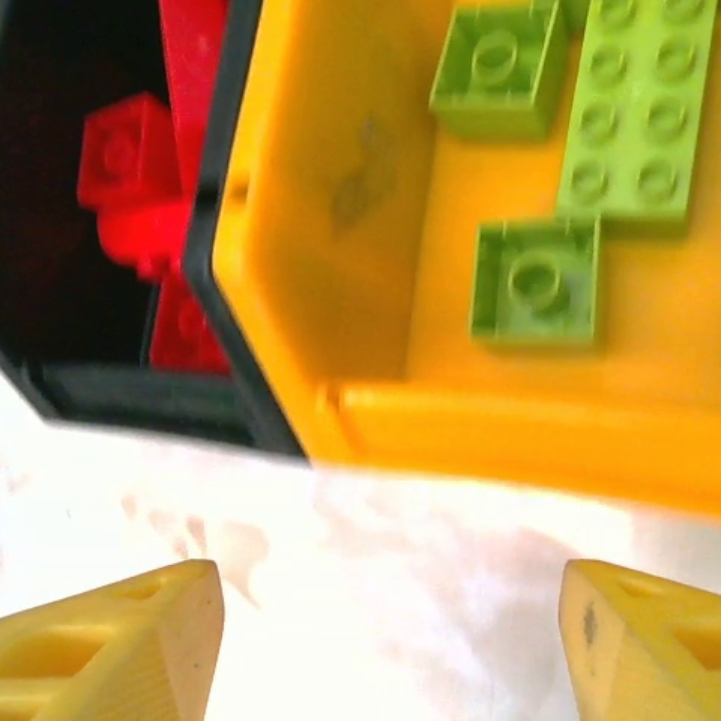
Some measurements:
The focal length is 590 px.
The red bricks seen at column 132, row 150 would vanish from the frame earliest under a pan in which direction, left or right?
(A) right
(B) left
(A) right
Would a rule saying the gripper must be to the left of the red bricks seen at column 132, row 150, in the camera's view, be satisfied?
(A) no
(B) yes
(A) no
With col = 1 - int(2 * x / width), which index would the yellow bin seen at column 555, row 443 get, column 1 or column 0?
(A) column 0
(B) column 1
(A) column 0
